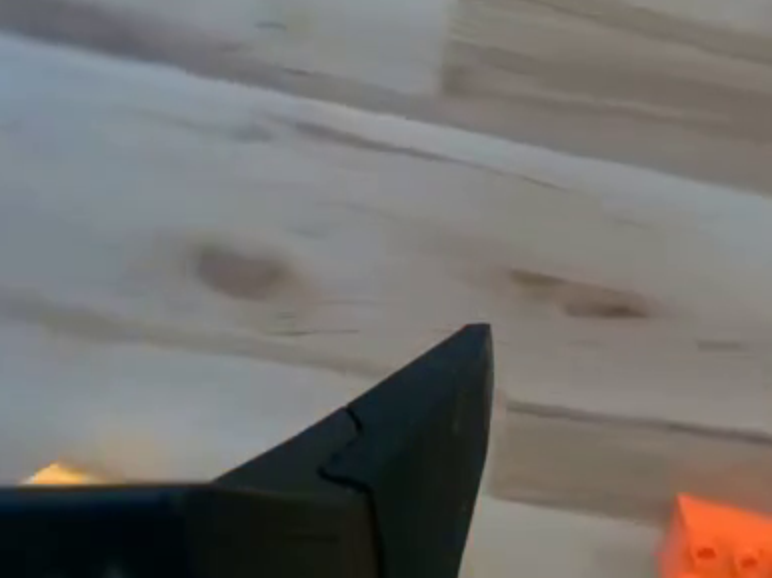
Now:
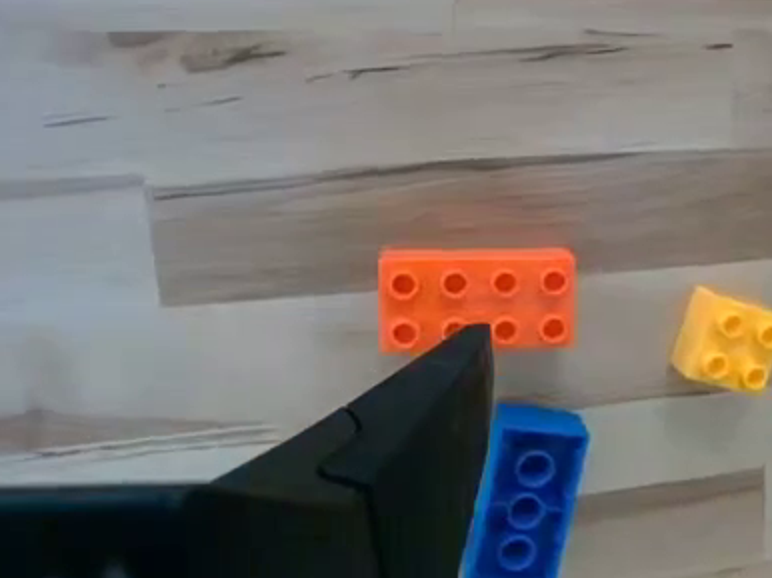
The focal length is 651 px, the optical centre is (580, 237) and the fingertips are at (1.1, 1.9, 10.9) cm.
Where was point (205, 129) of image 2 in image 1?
[563, 362]
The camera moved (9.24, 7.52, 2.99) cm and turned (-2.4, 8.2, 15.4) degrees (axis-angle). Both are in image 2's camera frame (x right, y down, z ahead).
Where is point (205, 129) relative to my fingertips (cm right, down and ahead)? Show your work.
Same point in image 1: (563, 362)
Lens distortion: small
Corrected for the turn = (563, 362) rotated by (2.4, -8.2, -15.4) degrees = (501, 348)
Parallax in x = 501 - 205 = 296 px
Pixels from centre = 501 - 580 = -79 px
Depth = (focal length × move right - pixels from centre × move ahead) / parallax = (651 × 9.24 - (-79) × 2.99) / 296 = (6015.24 - (-236.21)) / 296 = 6251.45 / 296 = 21.1 cm
Right of the camera ≈ -12.3 cm
Down from the camera ≈ -3.6 cm
From the fingertips = (right, down, depth) - fingertips = (-12.3, -3.6, 21.1) - (1.1, 1.9, 10.9) = (-13.4, -5.5, 10.2) cm
Between the fingers? no
